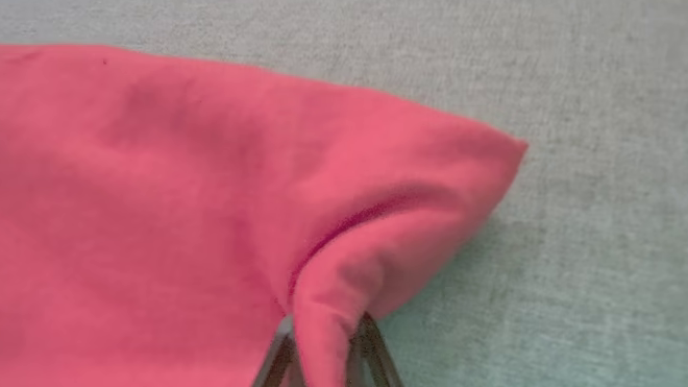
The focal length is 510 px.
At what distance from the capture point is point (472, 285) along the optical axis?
0.104 m

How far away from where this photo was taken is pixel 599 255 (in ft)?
0.338

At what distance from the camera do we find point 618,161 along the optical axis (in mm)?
118

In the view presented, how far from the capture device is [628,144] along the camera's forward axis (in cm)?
12.1

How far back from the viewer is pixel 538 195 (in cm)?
11.5

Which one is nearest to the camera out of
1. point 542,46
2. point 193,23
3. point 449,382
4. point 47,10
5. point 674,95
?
point 449,382

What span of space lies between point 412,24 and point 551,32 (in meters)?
0.040

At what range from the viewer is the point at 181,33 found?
20.4cm

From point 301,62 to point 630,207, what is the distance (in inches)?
4.01

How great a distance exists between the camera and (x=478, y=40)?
156 millimetres

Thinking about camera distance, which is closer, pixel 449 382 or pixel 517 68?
pixel 449 382

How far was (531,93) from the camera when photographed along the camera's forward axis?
137 millimetres

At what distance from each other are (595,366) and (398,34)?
11.2cm

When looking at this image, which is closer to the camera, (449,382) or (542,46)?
(449,382)

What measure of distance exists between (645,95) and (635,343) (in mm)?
67

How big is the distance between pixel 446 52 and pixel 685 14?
6.5 centimetres

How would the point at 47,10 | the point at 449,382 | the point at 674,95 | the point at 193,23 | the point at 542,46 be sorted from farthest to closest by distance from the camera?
the point at 47,10, the point at 193,23, the point at 542,46, the point at 674,95, the point at 449,382

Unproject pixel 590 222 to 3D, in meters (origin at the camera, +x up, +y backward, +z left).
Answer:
(-0.006, -0.109, -0.051)

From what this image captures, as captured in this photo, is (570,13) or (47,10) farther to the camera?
(47,10)

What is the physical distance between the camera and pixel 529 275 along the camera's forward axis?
0.103 metres

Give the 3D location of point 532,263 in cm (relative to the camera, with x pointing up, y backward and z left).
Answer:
(-1.4, -10.4, -3.8)

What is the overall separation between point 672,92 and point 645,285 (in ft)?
0.186

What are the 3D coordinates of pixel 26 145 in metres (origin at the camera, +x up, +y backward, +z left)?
(0.012, -0.124, 0.077)
